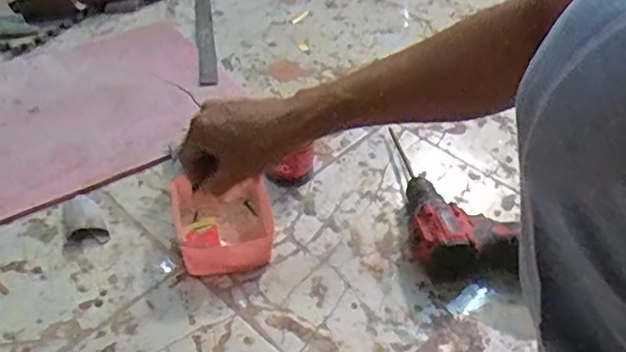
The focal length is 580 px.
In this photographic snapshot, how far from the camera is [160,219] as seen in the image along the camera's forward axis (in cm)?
70.6

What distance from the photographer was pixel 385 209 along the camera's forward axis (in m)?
0.756

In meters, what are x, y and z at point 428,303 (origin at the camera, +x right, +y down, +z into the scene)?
(0.132, 0.146, 0.659)

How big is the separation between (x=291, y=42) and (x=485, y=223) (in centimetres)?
52.3

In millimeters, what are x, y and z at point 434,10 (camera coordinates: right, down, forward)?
(241, -328, 1148)

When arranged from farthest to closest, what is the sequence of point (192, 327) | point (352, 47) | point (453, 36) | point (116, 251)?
point (352, 47)
point (116, 251)
point (192, 327)
point (453, 36)

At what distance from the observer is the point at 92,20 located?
99.0 cm

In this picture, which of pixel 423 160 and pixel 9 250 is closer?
pixel 9 250

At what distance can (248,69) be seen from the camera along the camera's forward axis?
96.2cm

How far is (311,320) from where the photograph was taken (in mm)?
632

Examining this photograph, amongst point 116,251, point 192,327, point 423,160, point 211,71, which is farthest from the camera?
point 211,71

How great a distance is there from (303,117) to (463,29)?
0.158m

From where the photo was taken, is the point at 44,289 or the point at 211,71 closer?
the point at 44,289

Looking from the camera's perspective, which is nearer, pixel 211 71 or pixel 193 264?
pixel 193 264

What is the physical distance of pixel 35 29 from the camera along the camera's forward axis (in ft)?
3.193

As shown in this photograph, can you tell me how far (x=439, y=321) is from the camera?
2.106 ft

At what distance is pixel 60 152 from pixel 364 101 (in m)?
0.476

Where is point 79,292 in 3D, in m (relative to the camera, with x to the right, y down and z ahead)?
(-0.258, 0.129, 0.639)

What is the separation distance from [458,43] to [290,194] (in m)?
0.336

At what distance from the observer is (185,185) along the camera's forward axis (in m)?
0.704

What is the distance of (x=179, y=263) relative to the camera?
0.678m

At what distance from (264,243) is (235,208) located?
94 millimetres

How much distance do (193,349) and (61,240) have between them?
21.3 centimetres
